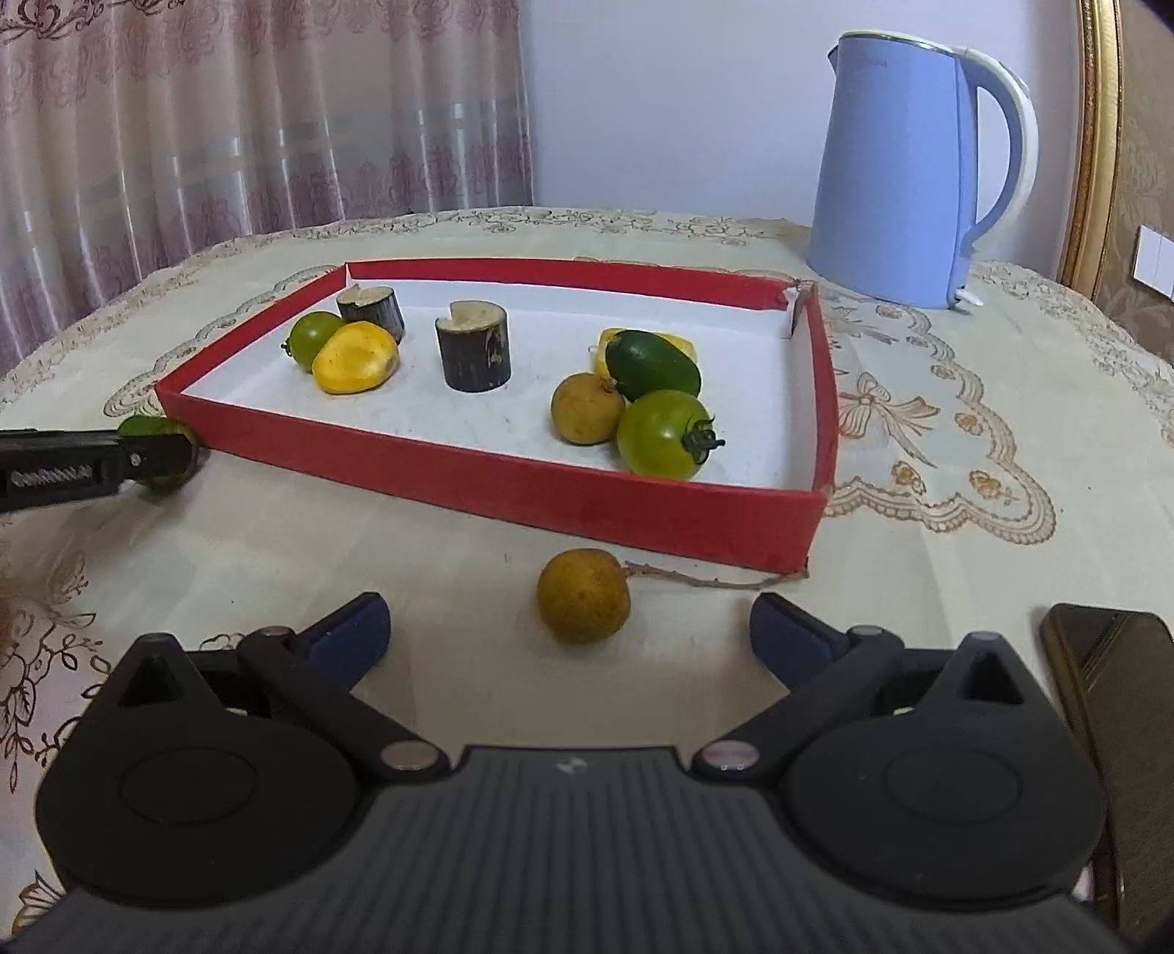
If the photo is trimmed a little at a time from the top, which of the blue kettle located at (910, 169) or the small brown-yellow fruit located at (582, 606) gets cut off first? the blue kettle
Setting something down next to the small brown-yellow fruit located at (582, 606) but not between the small brown-yellow fruit located at (582, 606) and the blue kettle located at (910, 169), which side of the small brown-yellow fruit located at (582, 606) should it go, right or left? left
If a lamp at the camera lit two equally pale objects, which would get less light, the blue kettle located at (910, 169) or the small brown-yellow fruit located at (582, 606)? the blue kettle
Suppose the camera were aimed squarely at the small brown-yellow fruit located at (582, 606). Which way, right or left, should it pan to center the blue kettle located at (910, 169)? right
Of the blue kettle located at (910, 169) and the small brown-yellow fruit located at (582, 606), is the blue kettle located at (910, 169) the one that isn't nearer the camera? yes
